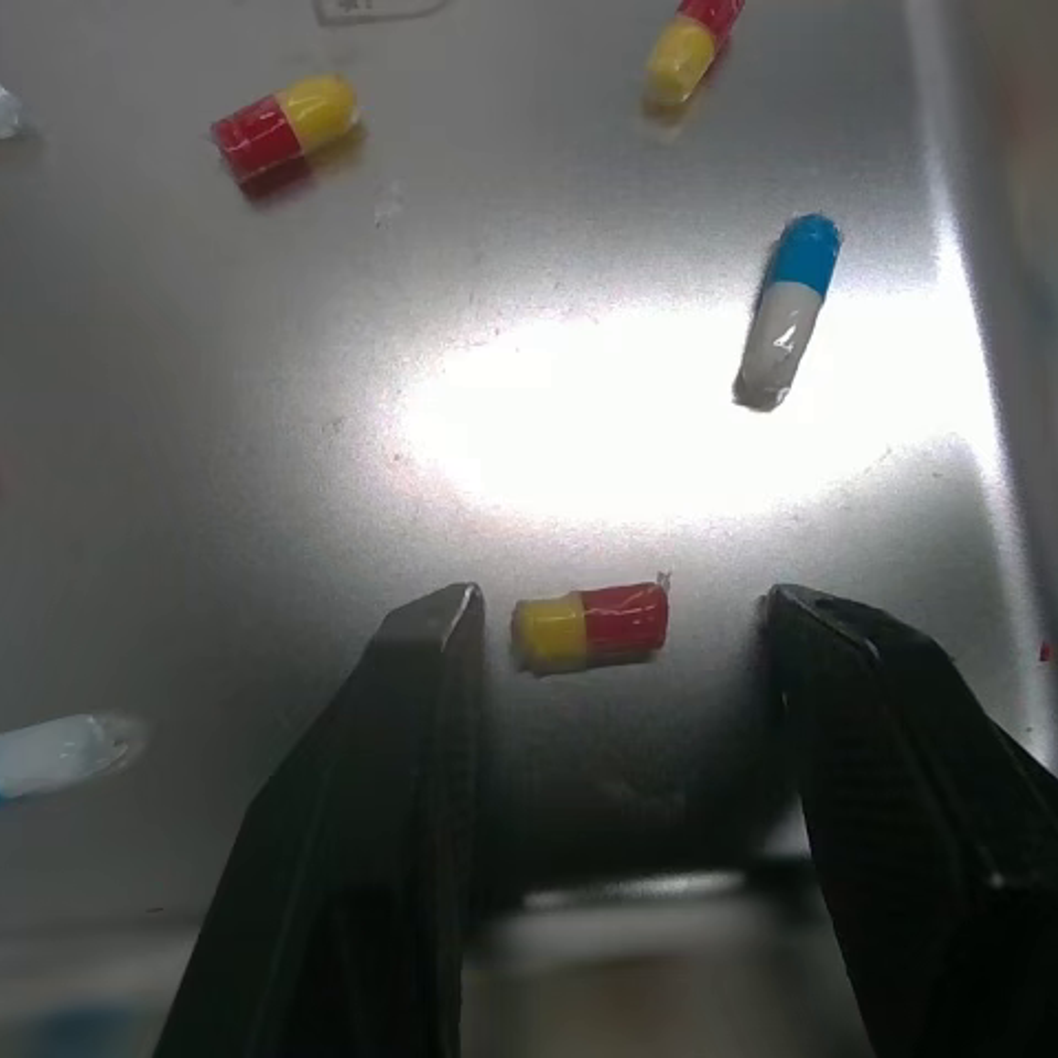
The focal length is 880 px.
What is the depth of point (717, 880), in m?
0.10
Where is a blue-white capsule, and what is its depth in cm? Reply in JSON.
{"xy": [803, 265], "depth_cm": 10.4}
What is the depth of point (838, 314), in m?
0.11
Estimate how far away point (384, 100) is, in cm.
11.6
